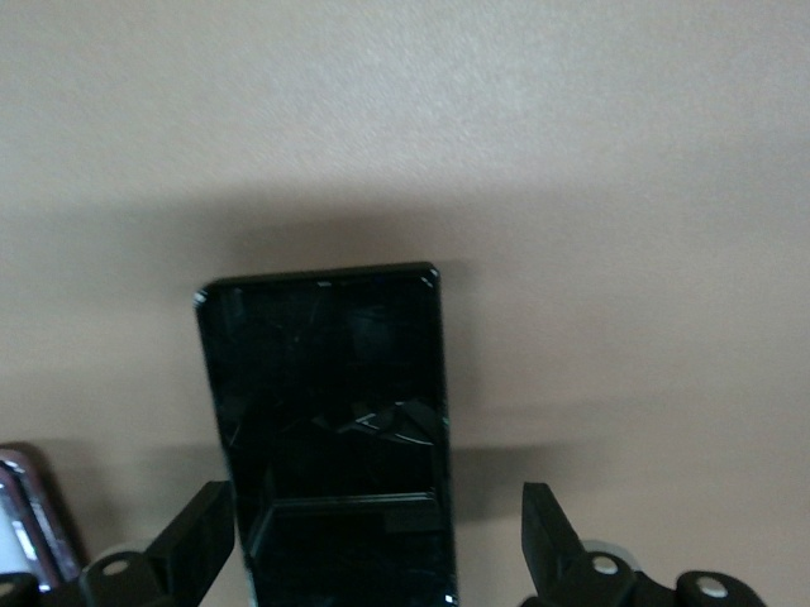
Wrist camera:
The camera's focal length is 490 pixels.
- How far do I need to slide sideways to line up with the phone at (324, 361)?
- Best guess: 14 mm left.
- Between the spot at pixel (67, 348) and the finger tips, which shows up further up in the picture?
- In the picture, the spot at pixel (67, 348) appears further up.
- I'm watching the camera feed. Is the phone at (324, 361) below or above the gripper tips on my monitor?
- In the image, the phone at (324, 361) is above the gripper tips.
